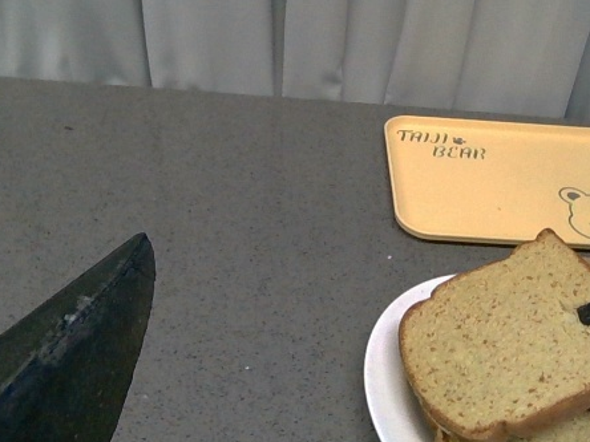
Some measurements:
1. To get to the top slice in this view, which way must the plate located at (405, 434) slide, left or right?
right
2. in the picture, is the plate located at (405, 434) down or up relative to the top slice?
down
